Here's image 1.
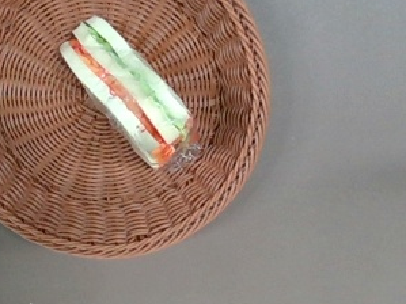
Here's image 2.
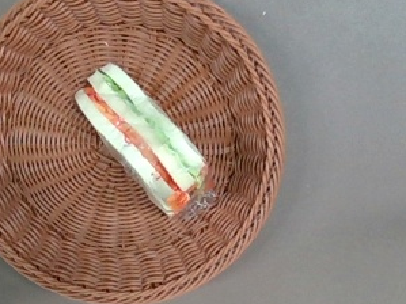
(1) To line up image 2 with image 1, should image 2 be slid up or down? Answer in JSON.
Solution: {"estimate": "up"}
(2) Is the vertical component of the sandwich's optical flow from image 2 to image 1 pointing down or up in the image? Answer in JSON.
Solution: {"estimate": "up"}
